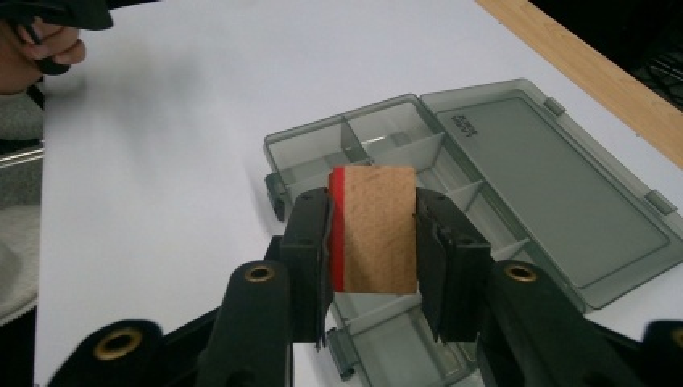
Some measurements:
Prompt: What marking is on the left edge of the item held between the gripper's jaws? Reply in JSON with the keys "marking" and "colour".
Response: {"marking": "stripe", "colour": "red"}

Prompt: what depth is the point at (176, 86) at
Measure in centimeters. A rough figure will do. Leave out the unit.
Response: 35

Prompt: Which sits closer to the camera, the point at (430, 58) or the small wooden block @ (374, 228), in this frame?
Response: small wooden block @ (374, 228)

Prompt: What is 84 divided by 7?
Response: It's 12.

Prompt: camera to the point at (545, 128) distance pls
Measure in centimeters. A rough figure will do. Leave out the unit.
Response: 32

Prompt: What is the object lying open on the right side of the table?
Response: It is a see-through grey plastic box with divided compartments and a hinged lid.

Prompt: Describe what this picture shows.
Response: A black gripper holds a small brown block over an open, divided plastic case on a white table, with part of a person's hand at the upper left.

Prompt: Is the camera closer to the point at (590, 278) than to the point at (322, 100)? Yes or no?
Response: Yes.

